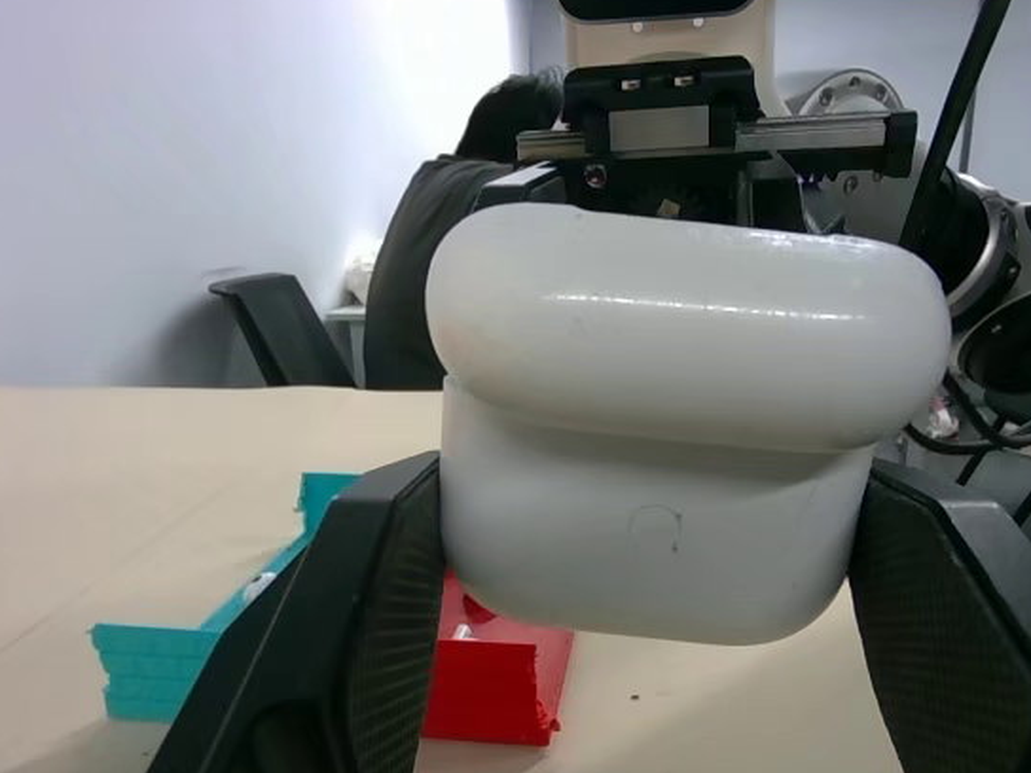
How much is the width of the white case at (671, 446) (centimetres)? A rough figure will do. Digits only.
5
